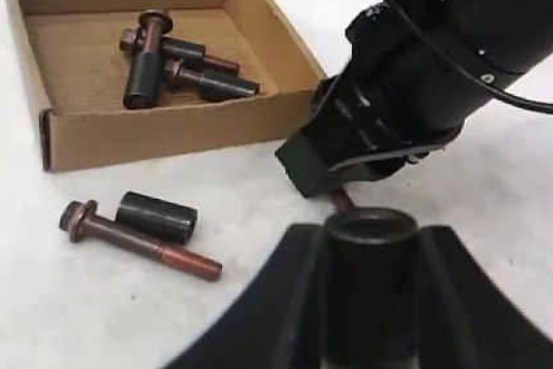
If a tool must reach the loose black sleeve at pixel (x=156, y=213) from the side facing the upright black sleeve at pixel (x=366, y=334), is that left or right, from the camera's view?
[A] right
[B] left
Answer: [A]
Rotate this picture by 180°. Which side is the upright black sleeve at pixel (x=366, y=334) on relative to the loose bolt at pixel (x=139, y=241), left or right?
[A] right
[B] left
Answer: [B]
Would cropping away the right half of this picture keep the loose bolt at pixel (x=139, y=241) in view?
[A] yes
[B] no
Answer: [A]
